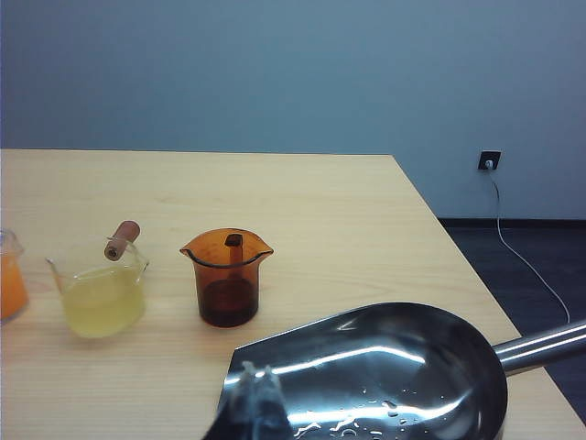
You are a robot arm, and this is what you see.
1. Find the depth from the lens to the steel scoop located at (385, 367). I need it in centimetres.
Roughly 26.9 centimetres from the viewpoint.
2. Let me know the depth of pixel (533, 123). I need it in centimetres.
197.0 centimetres.
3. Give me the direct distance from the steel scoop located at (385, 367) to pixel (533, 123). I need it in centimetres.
roughly 207.2 centimetres
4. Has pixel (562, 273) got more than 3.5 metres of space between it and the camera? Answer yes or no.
no
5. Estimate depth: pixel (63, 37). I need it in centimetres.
Looks like 156.4 centimetres.
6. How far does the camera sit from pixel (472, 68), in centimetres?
Maybe 182.1 centimetres.
